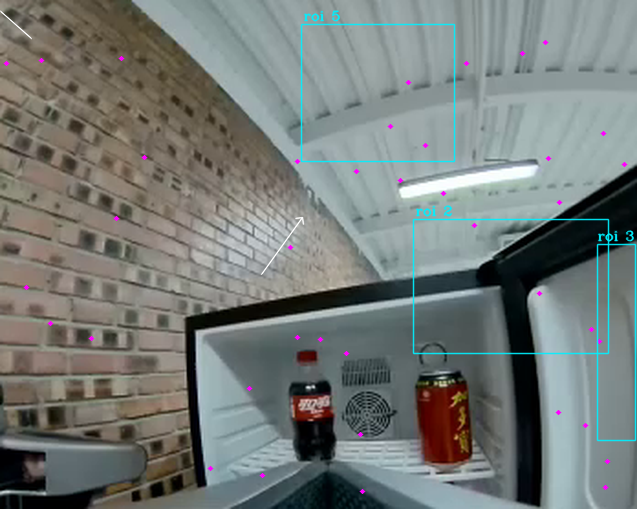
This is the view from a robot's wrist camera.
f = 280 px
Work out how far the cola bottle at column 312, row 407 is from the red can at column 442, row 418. approximately 16.6 centimeters
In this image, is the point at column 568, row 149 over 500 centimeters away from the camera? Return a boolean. false
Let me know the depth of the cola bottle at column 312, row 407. approximately 32.0 centimeters
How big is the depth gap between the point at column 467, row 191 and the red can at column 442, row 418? approximately 259.9 centimeters
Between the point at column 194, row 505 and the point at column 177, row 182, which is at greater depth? the point at column 177, row 182
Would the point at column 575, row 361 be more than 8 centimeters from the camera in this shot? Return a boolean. true
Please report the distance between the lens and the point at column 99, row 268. approximately 61.7 centimeters
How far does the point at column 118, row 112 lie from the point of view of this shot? approximately 74.6 centimeters
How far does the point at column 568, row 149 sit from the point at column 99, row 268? approximately 332.4 centimeters
